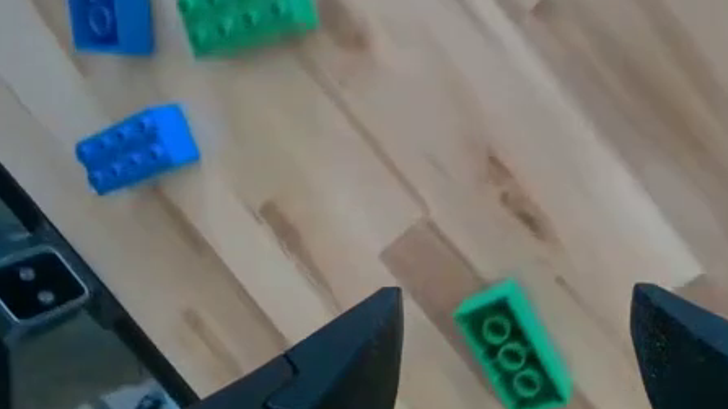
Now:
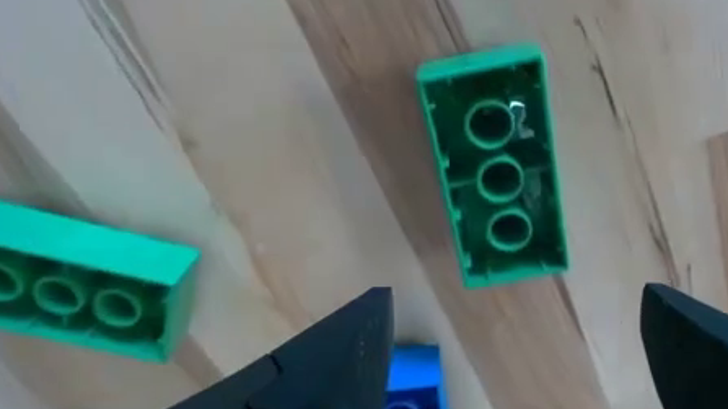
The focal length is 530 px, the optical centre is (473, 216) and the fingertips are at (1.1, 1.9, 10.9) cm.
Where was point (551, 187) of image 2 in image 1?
[539, 357]
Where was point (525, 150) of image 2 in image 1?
[520, 339]
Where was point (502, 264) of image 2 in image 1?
[533, 403]
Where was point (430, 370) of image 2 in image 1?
out of view
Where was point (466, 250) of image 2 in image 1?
[509, 397]
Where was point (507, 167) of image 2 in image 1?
[514, 349]
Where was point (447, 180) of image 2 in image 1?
[485, 360]
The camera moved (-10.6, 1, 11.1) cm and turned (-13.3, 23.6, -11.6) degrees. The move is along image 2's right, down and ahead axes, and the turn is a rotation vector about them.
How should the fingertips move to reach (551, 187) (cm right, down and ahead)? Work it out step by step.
In image 1: (539, 357)
Lens distortion: small
With the camera's turn undone = (539, 357) rotated by (13.3, -23.6, 11.6) degrees = (300, 221)
Disparity in x = 300 − 551 = -251 px
Pixels from centre = 300 − 473 = -173 px
Depth = (focal length × move right − pixels from centre × move ahead) / disparity = (530 × (-10.6) − (-173) × 11.1) / (-251) = (-5618 − (-1920.3)) / (-251) = -3697.7 / (-251) = 14.7 cm
Right of the camera = (x − centre x) × depth / focal length = (551 − 473) × 14.7 / 530 = 2.2 cm
Down from the camera = (y − centre y) × depth / focal length = (187 − 216) × 14.7 / 530 = -0.8 cm
From the fingertips = (right, down, depth) − fingertips = (2.2, -0.8, 14.7) − (1.1, 1.9, 10.9) = (1.1, -2.7, 3.8) cm
If I closed now, would that point be between the fingertips? no
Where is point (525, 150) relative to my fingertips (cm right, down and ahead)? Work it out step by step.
In image 1: (520, 339)
Lens distortion: small
With the camera's turn undone = (520, 339) rotated by (13.3, -23.6, 11.6) degrees = (283, 200)
Disparity in x = 283 − 525 = -242 px
Pixels from centre = 283 − 473 = -190 px
Depth = (focal length × move right − pixels from centre × move ahead) / disparity = (530 × (-10.6) − (-190) × 11.1) / (-242) = (-5618 − (-2109)) / (-242) = -3509 / (-242) = 14.5 cm
Right of the camera = (x − centre x) × depth / focal length = (525 − 473) × 14.5 / 530 = 1.4 cm
Down from the camera = (y − centre y) × depth / focal length = (150 − 216) × 14.5 / 530 = -1.8 cm
From the fingertips = (right, down, depth) − fingertips = (1.4, -1.8, 14.5) − (1.1, 1.9, 10.9) = (0.3, -3.7, 3.6) cm
If I closed now, would that point be between the fingertips? no
